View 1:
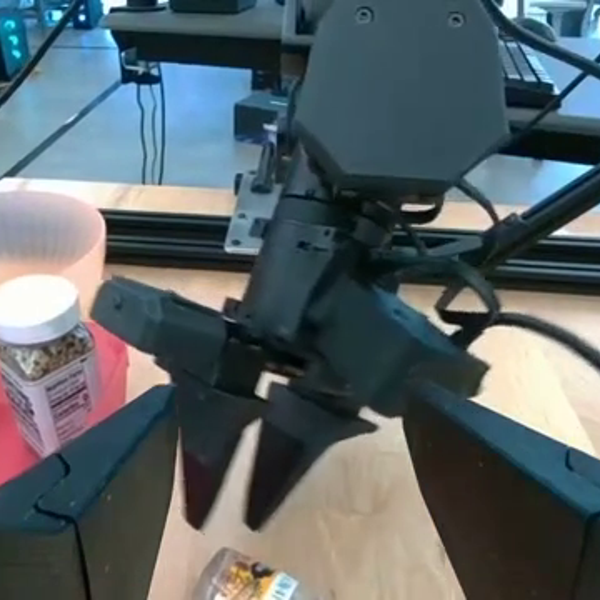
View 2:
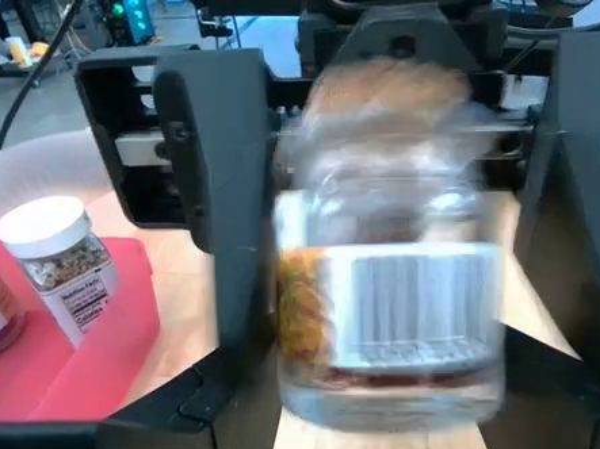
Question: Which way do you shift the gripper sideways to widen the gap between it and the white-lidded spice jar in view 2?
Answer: right

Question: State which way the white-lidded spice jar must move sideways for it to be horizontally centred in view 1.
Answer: right

